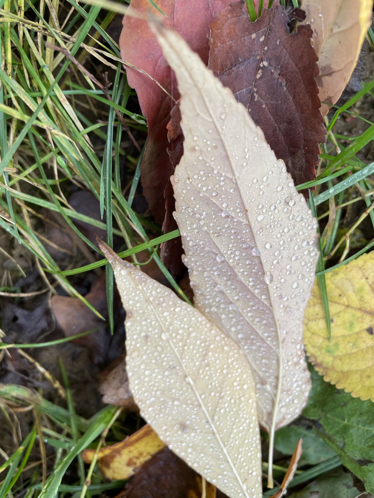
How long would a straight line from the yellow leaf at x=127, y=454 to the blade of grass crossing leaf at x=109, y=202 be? around 0.066 meters
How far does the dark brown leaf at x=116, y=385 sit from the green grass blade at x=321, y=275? around 0.061 meters
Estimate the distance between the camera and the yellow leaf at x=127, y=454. around 0.119 meters
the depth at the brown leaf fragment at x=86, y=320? around 0.131 meters
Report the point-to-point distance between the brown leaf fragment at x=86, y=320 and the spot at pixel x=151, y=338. around 0.036 meters
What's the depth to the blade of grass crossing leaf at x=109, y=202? around 0.111 meters
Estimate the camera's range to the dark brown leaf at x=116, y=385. around 0.122 meters
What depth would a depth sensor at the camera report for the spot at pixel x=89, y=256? around 0.131 meters
